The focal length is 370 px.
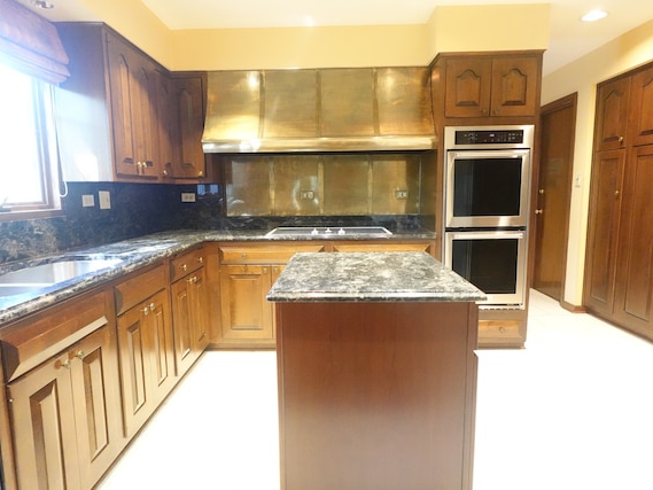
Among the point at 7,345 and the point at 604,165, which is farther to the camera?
the point at 604,165

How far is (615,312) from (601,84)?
2.11m

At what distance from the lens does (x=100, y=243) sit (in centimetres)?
248

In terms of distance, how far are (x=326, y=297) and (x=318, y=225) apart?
2241 millimetres

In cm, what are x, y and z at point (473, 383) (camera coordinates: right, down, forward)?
(54, 51, 136)

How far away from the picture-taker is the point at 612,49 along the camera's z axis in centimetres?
329

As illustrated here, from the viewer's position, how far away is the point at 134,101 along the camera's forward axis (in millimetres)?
2507

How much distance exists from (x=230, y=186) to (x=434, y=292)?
8.54 ft

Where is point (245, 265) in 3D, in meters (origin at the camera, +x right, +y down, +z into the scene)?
(-0.65, 0.16, 2.92)

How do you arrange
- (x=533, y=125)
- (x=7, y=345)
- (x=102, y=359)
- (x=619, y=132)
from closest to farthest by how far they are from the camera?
(x=7, y=345)
(x=102, y=359)
(x=533, y=125)
(x=619, y=132)

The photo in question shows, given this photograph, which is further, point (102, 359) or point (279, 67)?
point (279, 67)

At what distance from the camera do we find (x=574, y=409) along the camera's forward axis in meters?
2.17

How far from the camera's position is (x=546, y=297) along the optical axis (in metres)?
4.34

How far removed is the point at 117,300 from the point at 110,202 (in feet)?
4.10

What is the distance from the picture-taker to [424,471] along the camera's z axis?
1387mm

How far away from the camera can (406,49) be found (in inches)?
123

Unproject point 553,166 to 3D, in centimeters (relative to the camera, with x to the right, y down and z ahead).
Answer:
(255, -88, 418)

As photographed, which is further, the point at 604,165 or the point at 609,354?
the point at 604,165

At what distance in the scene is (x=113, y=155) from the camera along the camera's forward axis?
7.38 ft

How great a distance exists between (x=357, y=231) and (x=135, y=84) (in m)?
1.98

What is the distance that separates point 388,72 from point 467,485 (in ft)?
9.53

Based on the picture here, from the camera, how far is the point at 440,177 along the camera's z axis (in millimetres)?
2859

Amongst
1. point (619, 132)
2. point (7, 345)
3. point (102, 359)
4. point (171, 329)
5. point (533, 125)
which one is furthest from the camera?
point (619, 132)
